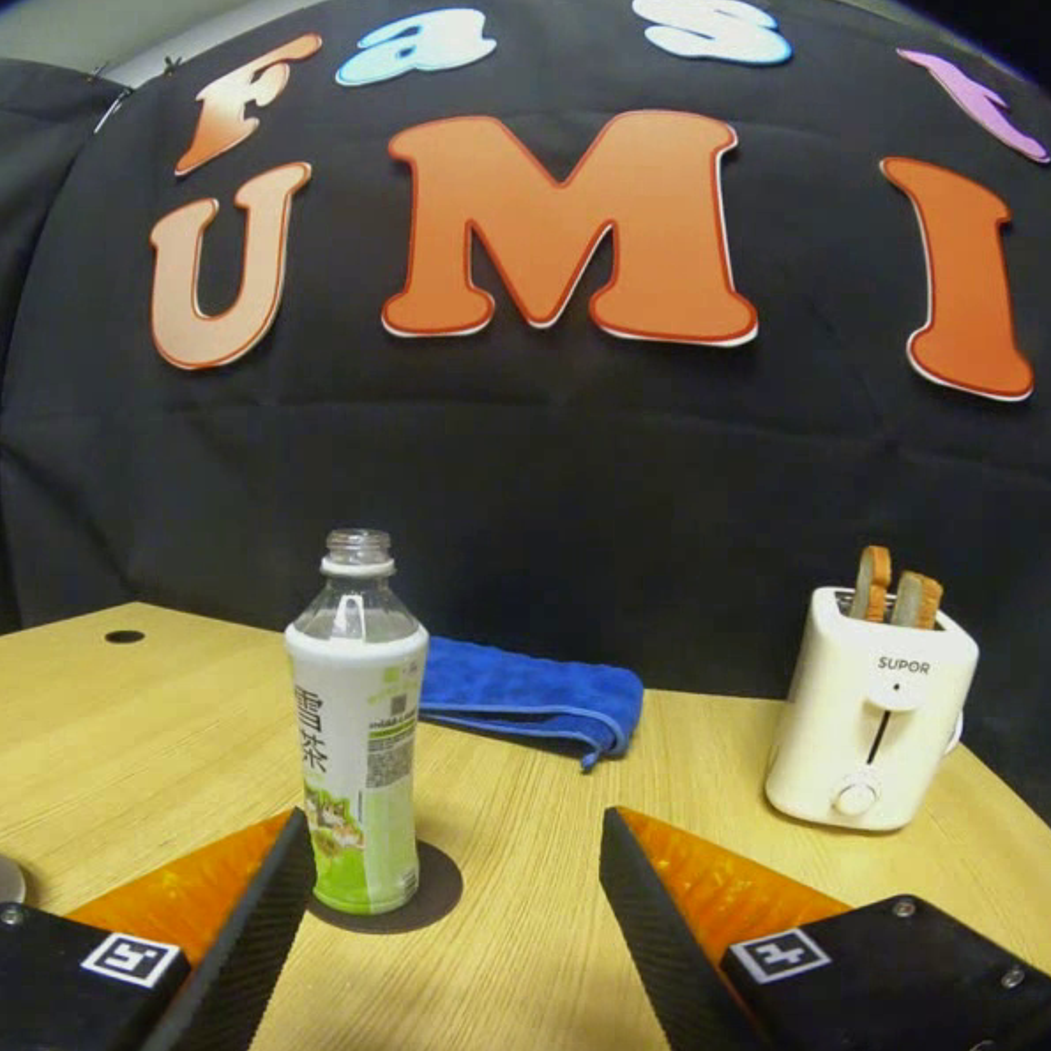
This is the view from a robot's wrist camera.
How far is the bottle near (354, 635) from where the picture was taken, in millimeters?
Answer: Approximately 201 millimeters.
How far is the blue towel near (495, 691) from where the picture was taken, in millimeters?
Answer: Approximately 501 millimeters.
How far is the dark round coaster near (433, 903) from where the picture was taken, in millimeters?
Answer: Approximately 262 millimeters.
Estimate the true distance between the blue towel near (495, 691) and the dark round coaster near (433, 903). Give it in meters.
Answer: That's roughly 0.258 meters.
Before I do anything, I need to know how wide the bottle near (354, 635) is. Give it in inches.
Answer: Probably around 1.9 inches.
